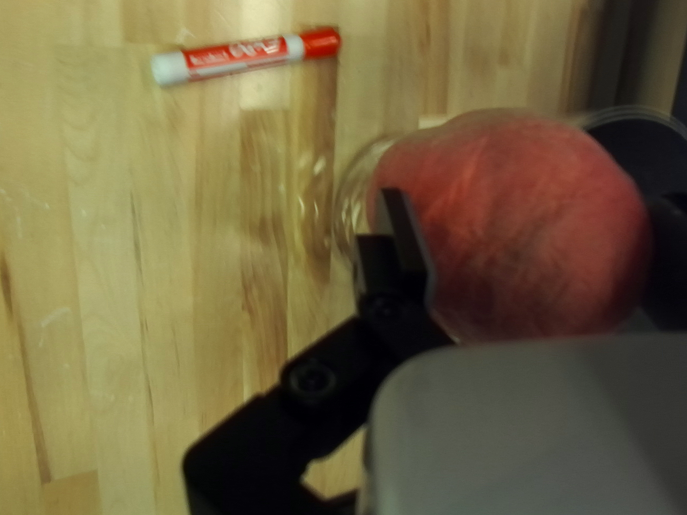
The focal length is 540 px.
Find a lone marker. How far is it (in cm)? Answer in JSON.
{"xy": [239, 56], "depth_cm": 32.2}
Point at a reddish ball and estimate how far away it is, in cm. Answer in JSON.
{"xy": [531, 223], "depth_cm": 14.2}
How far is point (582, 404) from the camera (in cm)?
6.9
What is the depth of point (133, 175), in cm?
33.2
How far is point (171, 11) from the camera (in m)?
0.316
